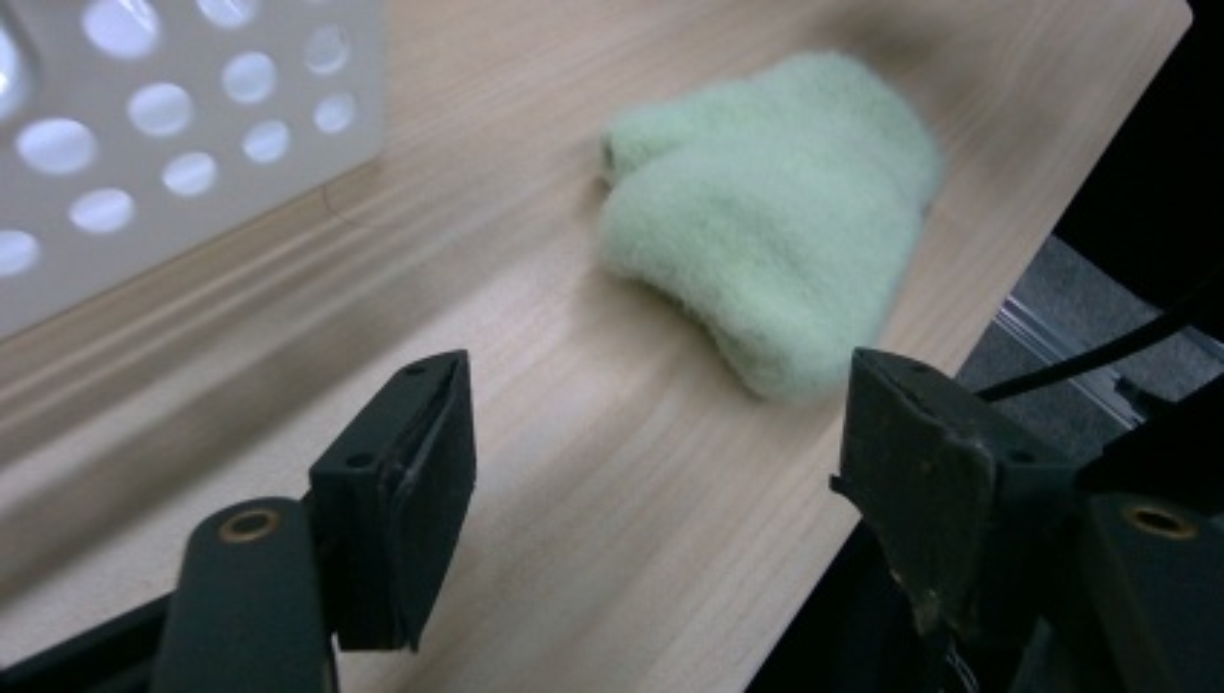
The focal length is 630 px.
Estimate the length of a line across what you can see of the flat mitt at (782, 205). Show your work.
Actual size ≈ 7.6 cm
Opposite edges: (661, 103), (890, 296)
Apparent size = √((890 - 661)² + (296 - 103)²) = 299 px
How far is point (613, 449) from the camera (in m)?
0.13
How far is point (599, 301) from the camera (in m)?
0.15
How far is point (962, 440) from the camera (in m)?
0.07
